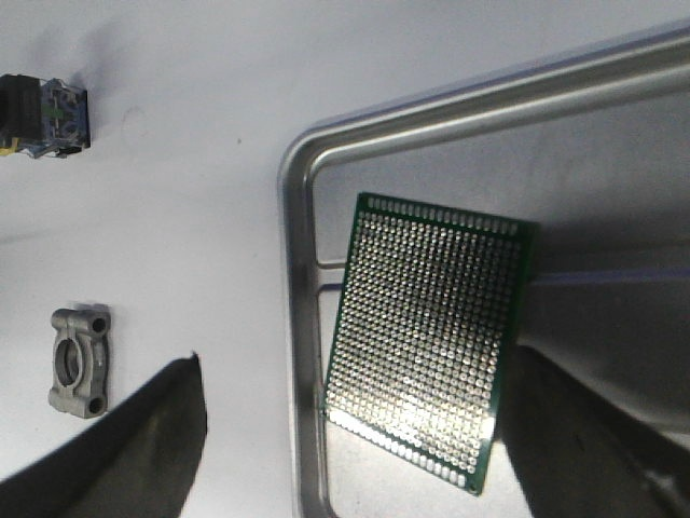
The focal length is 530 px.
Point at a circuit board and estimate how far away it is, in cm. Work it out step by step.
Pixel: (437, 274)
Edges: (400, 456), (448, 208)
Span in the image = sqrt((448 - 400)^2 + (456 - 208)^2) = 253 px
Actual span: about 7.9 cm
Depth = focal length * actual span / span in the image = 530 * 7.9 / 253 = 16.5 cm
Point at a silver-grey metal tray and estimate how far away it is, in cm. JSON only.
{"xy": [574, 146], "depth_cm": 14.2}
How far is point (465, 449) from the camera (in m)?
0.154
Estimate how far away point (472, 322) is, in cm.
15.3
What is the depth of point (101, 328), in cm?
27.2
